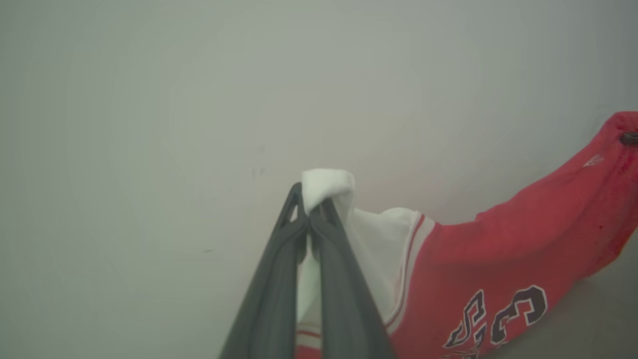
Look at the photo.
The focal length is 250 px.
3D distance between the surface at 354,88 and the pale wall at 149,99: 283 mm
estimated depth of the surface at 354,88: 360 mm
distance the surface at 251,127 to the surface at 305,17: 170 mm
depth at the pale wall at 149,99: 318 mm
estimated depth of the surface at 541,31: 387 mm
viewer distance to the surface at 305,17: 329 mm
